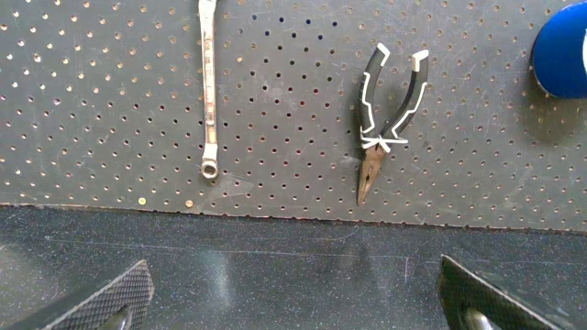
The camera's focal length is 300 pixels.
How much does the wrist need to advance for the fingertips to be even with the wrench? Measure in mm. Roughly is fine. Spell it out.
two hundred eight millimetres
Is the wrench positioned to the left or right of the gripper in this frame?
left
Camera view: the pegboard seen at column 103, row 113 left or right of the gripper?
left
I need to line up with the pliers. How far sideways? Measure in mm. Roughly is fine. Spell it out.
seventy-two millimetres to the right
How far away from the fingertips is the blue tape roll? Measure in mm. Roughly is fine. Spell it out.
three hundred thirty-four millimetres
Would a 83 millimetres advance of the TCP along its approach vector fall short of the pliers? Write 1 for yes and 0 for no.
1
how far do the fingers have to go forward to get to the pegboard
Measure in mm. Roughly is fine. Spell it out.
two hundred nine millimetres
